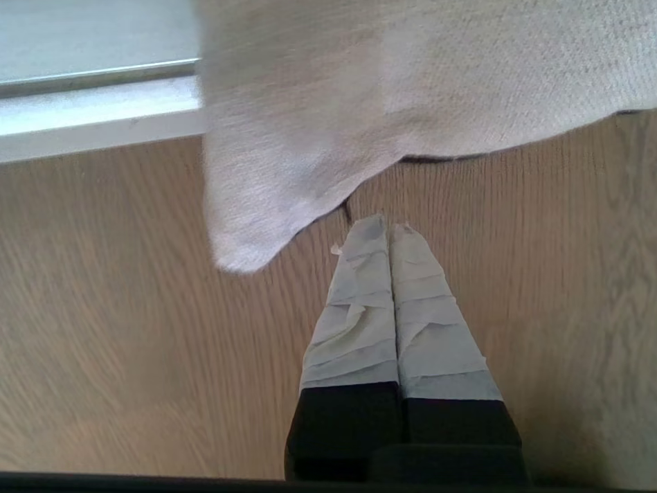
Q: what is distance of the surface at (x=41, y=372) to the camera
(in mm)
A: 342 mm
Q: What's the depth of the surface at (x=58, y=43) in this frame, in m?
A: 0.209 m
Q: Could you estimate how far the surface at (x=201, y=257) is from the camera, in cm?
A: 33.2 cm
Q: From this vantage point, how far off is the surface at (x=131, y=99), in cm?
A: 22.7 cm
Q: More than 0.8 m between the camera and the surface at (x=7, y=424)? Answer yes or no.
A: No
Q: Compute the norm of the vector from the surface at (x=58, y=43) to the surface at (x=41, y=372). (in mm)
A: 248 mm
